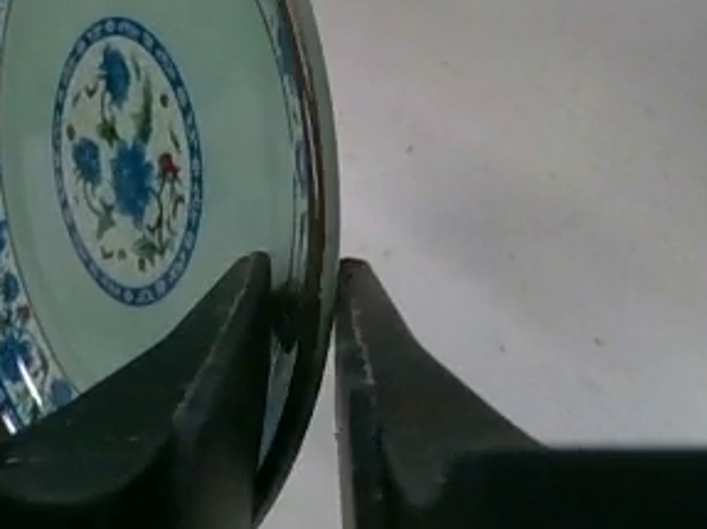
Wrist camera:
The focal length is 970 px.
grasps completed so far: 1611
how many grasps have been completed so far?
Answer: 1611 grasps
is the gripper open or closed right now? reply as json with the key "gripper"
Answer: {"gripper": "closed"}
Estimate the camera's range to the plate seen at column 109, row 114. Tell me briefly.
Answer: That's 18.6 centimetres.
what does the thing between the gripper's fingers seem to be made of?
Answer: glazed ceramic or something like it
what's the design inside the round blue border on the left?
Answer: blue flowers with green leaves and a bit of red
